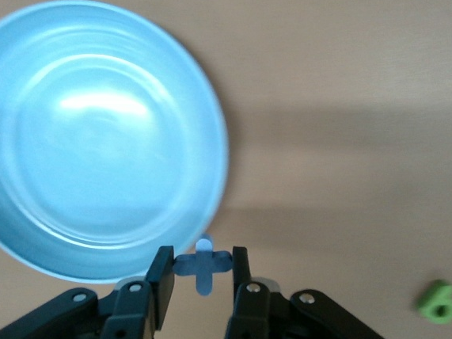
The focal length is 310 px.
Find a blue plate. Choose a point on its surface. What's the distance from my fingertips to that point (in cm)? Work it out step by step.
Where the fingertips would meet: at (201, 275), depth ~ 16.4 cm
Blue plate: at (96, 135), depth ~ 23.1 cm
Ahead = object depth - fingertip depth = 23.1 - 16.4 = 6.7 cm
Right of the fingertips ~ -8.4 cm
Down from the fingertips ~ -8.0 cm
Straight-line distance = sqrt(ahead**2 + right**2 + down**2) = sqrt(6.7**2 + (-8.4)**2 + (-8.0)**2) = 13.4 cm
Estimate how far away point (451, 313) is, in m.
0.245
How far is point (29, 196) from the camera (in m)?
0.241
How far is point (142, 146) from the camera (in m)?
0.231
